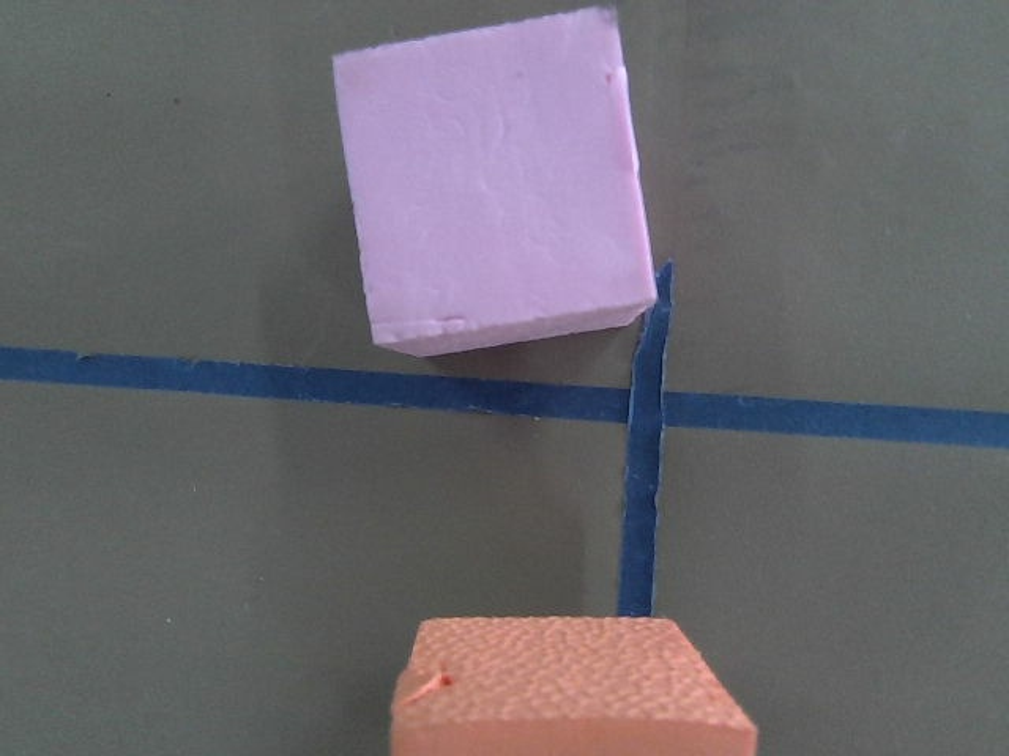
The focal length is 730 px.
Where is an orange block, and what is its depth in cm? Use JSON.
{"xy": [502, 685], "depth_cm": 12.1}
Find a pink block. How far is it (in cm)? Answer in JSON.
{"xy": [492, 153], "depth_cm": 14.9}
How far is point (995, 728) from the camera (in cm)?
19.7
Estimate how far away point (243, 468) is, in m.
0.208
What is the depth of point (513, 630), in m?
0.143
